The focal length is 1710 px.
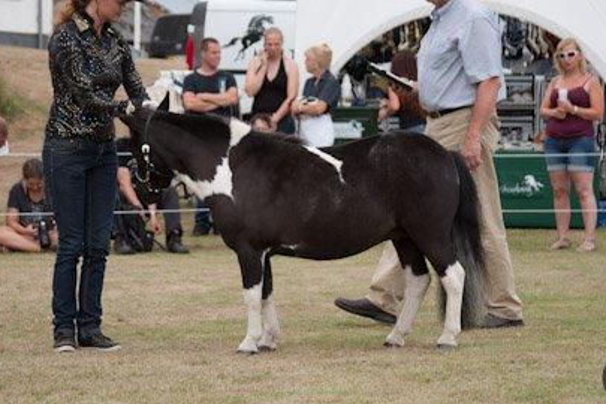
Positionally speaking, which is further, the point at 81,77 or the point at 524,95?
the point at 524,95

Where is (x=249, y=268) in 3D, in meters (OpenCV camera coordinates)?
(-0.29, 0.36, 9.29)

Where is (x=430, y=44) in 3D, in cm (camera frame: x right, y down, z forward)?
(75, -93, 1006)

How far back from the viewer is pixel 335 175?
9.36m

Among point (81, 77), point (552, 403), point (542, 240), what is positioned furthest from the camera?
point (542, 240)

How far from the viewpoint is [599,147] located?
63.8ft

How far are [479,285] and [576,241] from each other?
768cm

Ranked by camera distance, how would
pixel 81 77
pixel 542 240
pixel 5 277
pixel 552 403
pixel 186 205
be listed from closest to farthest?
1. pixel 552 403
2. pixel 81 77
3. pixel 5 277
4. pixel 542 240
5. pixel 186 205

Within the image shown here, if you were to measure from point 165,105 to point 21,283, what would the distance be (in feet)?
14.9

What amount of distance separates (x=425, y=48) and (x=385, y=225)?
50.8 inches

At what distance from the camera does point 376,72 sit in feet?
35.8

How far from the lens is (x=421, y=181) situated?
934 cm

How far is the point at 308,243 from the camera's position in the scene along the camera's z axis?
9.36 metres

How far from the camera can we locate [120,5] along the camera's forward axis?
9354 mm

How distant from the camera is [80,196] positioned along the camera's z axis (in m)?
9.46

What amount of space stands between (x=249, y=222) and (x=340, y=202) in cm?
51

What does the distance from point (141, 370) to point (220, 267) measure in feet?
21.2

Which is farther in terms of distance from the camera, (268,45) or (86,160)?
(268,45)

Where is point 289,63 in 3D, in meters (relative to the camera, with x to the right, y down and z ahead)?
(-0.13, -1.36, 16.72)

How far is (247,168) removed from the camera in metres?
9.34

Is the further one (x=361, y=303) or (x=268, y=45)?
(x=268, y=45)

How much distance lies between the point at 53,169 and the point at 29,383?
1541 millimetres

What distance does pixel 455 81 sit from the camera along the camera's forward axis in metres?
10.1
